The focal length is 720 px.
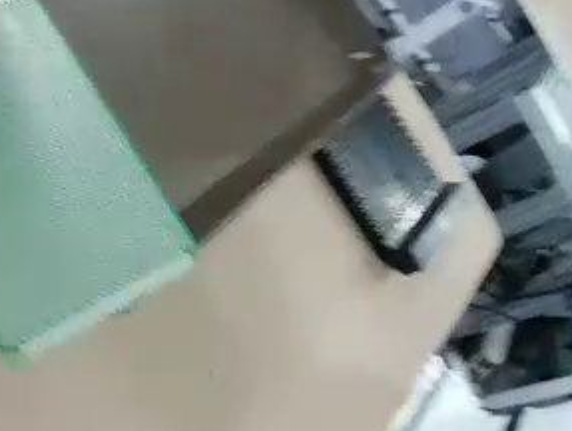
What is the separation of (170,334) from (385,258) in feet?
1.013

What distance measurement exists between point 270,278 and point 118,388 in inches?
8.04

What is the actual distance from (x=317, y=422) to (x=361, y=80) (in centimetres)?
32.2

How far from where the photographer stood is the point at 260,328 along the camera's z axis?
664 mm

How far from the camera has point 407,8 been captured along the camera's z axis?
293.1cm

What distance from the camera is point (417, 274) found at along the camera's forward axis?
863 millimetres

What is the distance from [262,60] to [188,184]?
4.98 inches

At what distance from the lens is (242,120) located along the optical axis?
46.7cm

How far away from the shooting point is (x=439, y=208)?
86.1 cm

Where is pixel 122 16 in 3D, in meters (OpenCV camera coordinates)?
(-0.097, -0.122, 0.421)

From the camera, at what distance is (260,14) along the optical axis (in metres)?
0.513

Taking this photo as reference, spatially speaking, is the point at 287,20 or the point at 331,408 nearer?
the point at 287,20

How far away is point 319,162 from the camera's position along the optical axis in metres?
0.795

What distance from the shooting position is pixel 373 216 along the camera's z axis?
80.4 cm

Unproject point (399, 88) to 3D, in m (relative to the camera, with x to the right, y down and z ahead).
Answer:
(0.156, -0.172, 0.964)

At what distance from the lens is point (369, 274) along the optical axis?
0.799 m

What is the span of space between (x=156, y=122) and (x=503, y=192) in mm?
2150

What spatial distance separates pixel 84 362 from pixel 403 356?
1.294 ft

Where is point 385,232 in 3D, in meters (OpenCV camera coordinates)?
(0.113, 0.018, 0.809)
